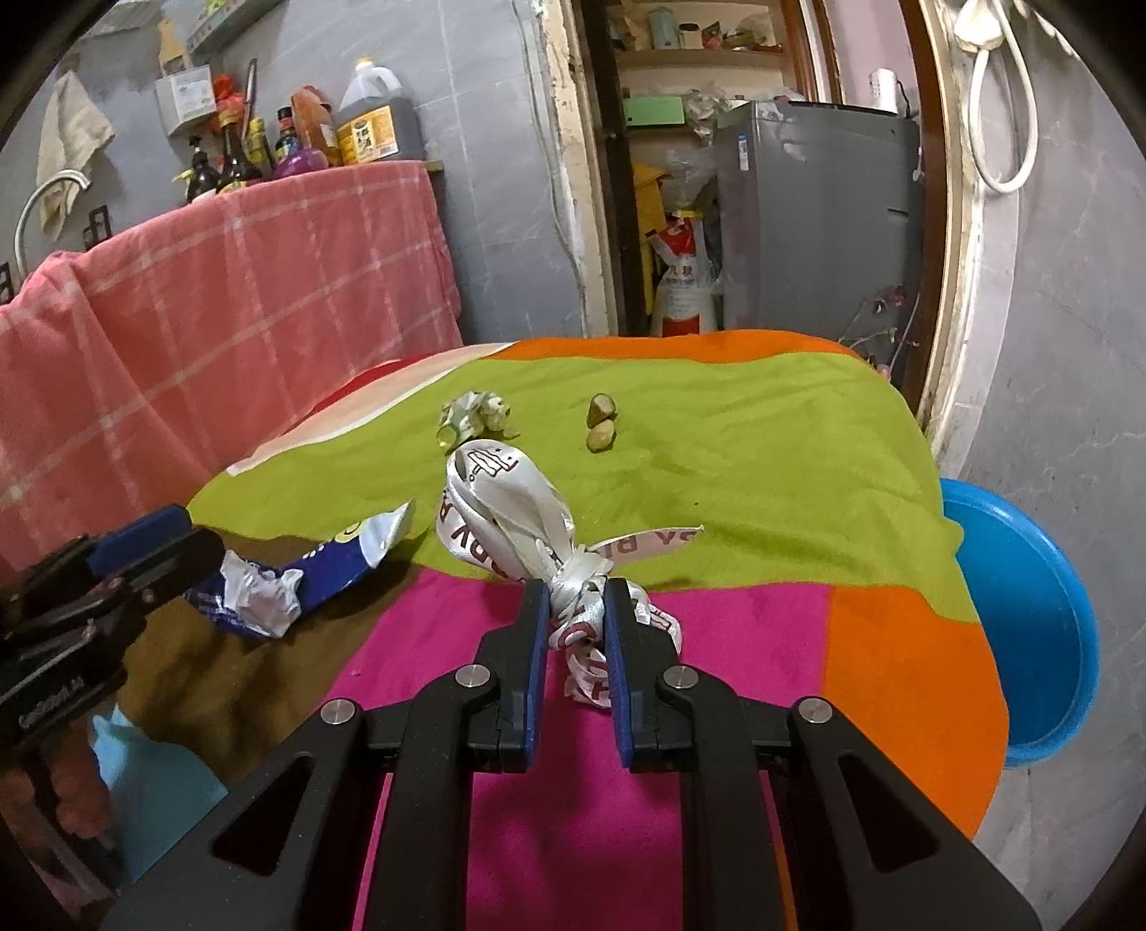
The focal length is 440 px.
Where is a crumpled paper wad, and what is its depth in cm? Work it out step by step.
Position in the image: (473, 416)
Edges: (438, 427), (509, 410)
Size in the image = sqrt((509 - 438)^2 + (427 - 410)^2) = 73 px
True size: about 4.6 cm
Depth = focal length * true size / size in the image = 440 * 4.6 / 73 = 27.7 cm
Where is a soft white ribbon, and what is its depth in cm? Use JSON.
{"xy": [502, 516], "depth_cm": 13.5}
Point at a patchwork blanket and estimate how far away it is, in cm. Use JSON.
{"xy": [753, 445], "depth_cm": 21.2}
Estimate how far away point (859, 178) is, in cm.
69.6
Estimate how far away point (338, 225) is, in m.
0.398
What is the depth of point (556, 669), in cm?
13.3
